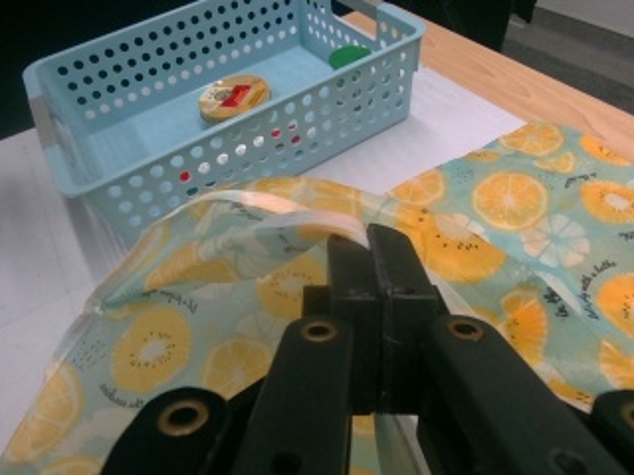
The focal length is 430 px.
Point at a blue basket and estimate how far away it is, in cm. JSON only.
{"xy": [121, 155], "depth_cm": 41.6}
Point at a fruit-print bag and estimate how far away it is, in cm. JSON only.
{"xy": [569, 252], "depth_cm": 28.2}
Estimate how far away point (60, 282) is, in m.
0.328
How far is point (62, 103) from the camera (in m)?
0.405
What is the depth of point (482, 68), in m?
0.472
